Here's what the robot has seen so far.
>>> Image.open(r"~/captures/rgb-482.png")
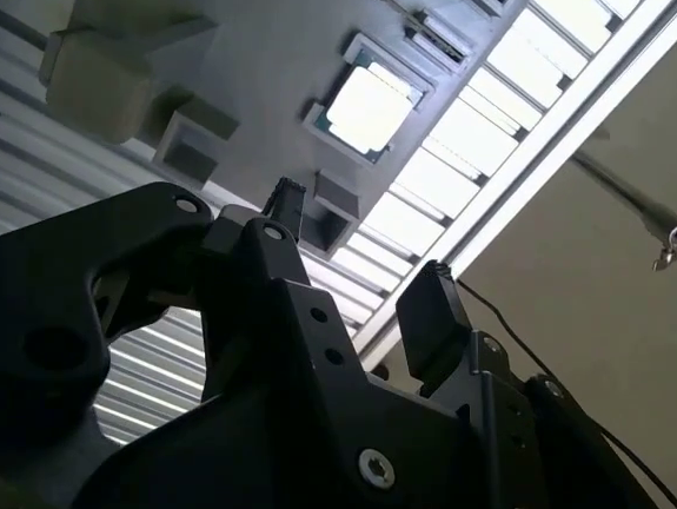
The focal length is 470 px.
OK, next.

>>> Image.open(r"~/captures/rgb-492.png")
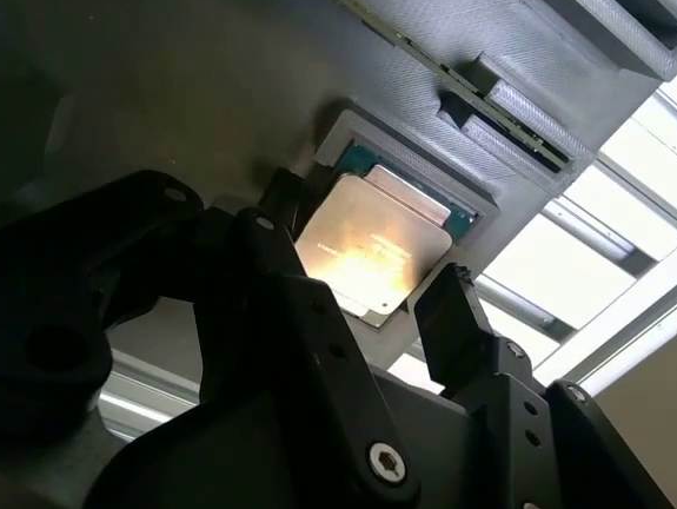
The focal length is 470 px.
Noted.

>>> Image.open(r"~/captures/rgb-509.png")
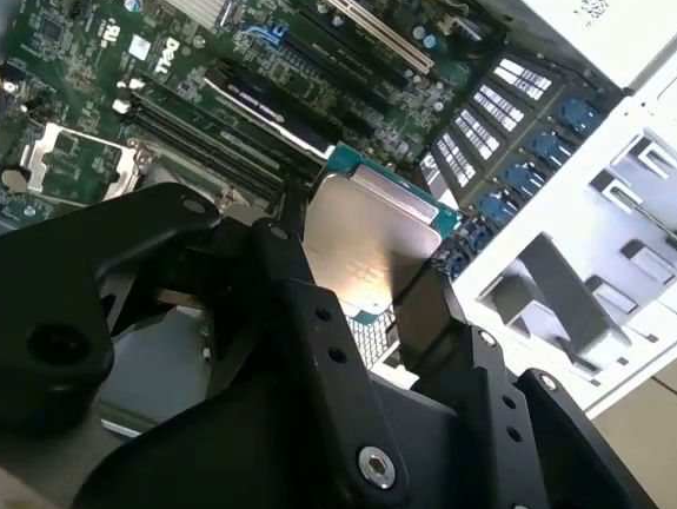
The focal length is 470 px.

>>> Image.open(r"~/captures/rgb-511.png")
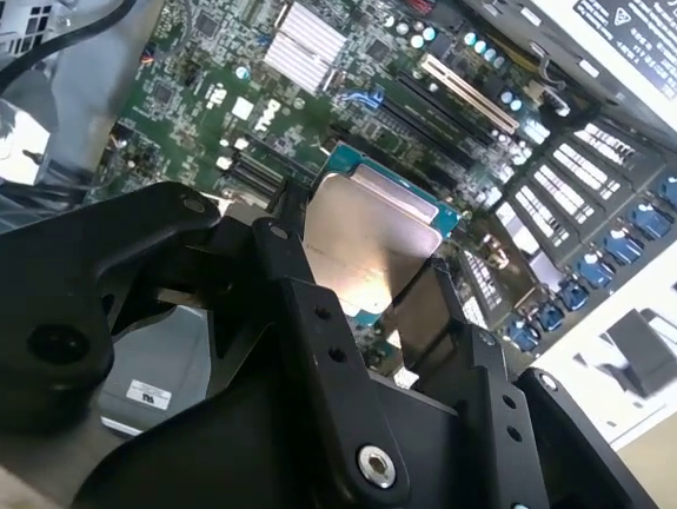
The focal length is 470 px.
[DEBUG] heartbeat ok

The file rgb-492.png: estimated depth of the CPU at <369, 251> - 144 millimetres
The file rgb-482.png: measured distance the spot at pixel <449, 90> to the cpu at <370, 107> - 52 millimetres
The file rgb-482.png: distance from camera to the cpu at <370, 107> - 282 millimetres
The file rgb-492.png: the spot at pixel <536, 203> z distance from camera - 152 millimetres
